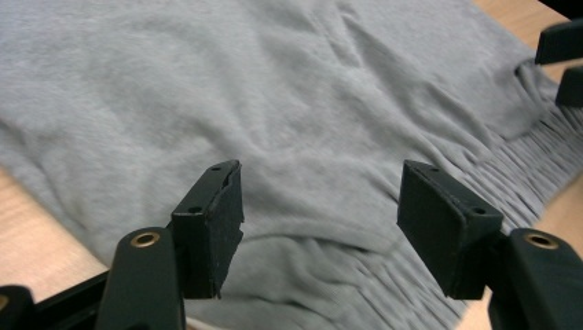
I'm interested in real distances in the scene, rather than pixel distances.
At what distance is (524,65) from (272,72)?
0.753ft

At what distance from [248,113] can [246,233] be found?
77 mm

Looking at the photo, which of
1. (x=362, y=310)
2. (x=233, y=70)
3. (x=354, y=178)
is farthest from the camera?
(x=233, y=70)

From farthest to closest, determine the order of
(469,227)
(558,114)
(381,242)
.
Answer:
(558,114) > (381,242) > (469,227)

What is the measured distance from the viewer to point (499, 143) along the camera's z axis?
210mm

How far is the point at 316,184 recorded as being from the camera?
16.1 cm

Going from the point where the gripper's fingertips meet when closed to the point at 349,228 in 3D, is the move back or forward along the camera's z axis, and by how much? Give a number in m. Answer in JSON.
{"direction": "forward", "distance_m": 0.030}

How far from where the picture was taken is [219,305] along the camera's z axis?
111 millimetres

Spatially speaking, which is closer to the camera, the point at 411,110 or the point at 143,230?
the point at 143,230

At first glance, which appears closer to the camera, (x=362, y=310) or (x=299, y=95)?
(x=362, y=310)

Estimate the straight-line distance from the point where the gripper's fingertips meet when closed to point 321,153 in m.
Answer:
0.06

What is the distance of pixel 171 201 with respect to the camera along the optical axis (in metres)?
0.13

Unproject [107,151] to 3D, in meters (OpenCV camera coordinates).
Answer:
(-0.093, -0.007, 0.150)

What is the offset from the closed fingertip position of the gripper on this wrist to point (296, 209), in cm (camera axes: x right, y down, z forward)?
(-0.7, 1.4, 3.1)

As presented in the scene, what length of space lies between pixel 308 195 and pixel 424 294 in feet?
0.22

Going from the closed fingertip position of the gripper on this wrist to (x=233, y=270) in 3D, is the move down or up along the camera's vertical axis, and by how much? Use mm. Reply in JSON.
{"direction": "down", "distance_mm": 33}

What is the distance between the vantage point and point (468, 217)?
6.7 cm

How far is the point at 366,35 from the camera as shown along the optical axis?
0.24 meters

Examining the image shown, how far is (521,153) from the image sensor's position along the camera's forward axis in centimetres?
21.1

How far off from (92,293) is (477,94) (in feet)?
0.90

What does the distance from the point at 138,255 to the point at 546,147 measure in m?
0.27

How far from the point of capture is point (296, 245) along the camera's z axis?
0.432 ft

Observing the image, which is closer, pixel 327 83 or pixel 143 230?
pixel 143 230

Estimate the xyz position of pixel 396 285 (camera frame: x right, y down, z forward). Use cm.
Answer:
(4.5, 5.2, 12.9)

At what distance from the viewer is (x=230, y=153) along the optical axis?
0.16 meters

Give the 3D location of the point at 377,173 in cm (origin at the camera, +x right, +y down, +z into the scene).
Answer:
(4.9, 0.5, 17.0)

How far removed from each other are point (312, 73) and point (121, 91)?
0.12 meters
